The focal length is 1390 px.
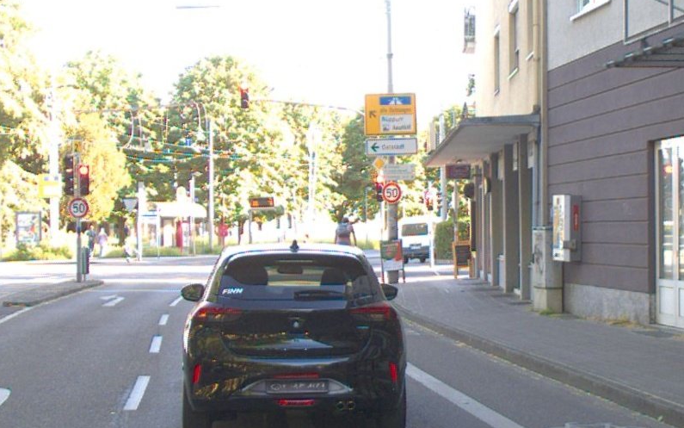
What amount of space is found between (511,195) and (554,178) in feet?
23.6

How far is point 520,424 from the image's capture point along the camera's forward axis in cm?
1151

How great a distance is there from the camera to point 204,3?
41.7 m

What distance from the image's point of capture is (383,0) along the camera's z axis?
41643mm

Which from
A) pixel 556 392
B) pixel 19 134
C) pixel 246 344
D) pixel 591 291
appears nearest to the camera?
pixel 246 344

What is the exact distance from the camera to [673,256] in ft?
60.5

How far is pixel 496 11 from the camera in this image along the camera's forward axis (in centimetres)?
3368

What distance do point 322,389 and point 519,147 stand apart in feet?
61.5

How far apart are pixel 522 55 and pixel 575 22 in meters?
5.11

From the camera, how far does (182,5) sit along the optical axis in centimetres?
4149

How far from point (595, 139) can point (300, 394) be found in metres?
12.7

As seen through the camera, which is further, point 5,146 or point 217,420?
point 5,146

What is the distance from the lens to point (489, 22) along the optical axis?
35.6 metres

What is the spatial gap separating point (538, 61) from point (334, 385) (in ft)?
51.2

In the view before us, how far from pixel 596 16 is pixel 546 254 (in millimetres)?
3971

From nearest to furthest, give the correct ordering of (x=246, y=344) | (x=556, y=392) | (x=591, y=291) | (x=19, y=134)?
(x=246, y=344) < (x=556, y=392) < (x=591, y=291) < (x=19, y=134)

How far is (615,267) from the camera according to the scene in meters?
20.6

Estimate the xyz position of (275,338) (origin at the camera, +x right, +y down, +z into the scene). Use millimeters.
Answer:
(-463, 833, 9816)

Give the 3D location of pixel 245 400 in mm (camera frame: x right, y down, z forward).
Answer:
(-679, 1260, 9952)

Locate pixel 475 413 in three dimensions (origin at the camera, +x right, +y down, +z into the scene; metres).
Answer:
(1.18, 1.68, 12.22)

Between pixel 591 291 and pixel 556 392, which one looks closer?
pixel 556 392

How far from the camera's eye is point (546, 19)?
24.1 metres
